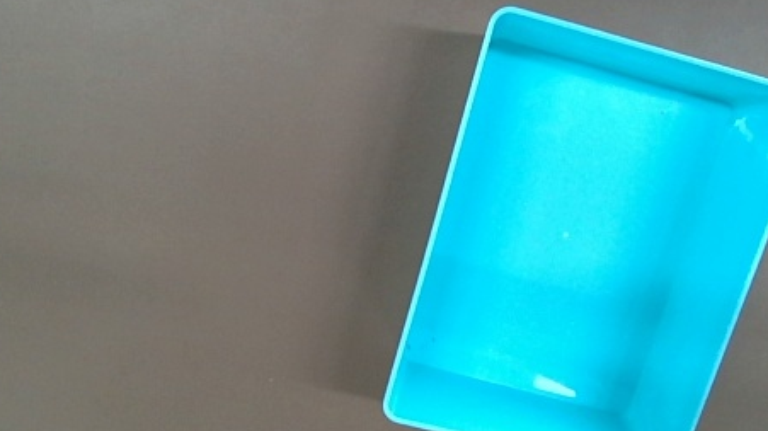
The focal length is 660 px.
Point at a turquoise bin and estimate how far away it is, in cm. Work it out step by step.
Pixel: (620, 171)
Edges: (438, 209), (744, 295)
Size in pixels = √((744 − 438)² + (295 − 209)²) = 318 px
Actual size ≈ 25.1 cm
Depth = focal length × actual size ÷ size in pixels = 660 × 25.1 ÷ 318 = 52.1 cm
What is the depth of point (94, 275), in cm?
59.7
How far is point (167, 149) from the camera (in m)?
0.574
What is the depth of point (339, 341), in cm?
60.7
